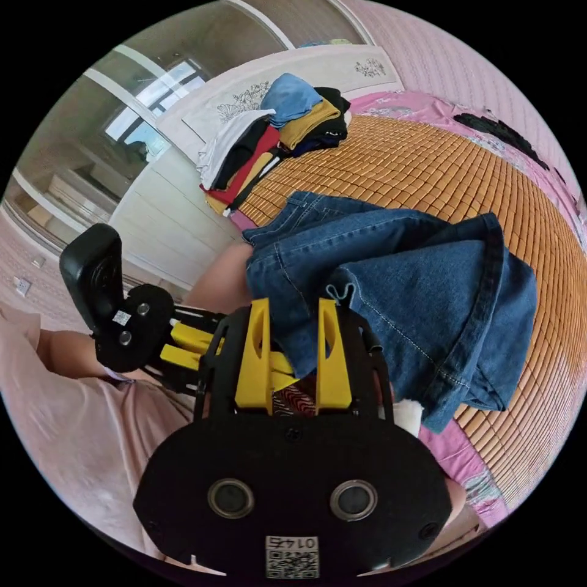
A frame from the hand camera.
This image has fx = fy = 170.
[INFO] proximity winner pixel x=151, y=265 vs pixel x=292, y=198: pixel x=292, y=198
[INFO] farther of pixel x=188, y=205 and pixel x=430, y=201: pixel x=188, y=205
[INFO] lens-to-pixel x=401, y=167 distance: 35 cm
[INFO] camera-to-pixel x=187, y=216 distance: 96 cm
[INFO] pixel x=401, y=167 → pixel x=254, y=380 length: 60 cm
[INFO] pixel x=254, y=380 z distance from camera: 7 cm
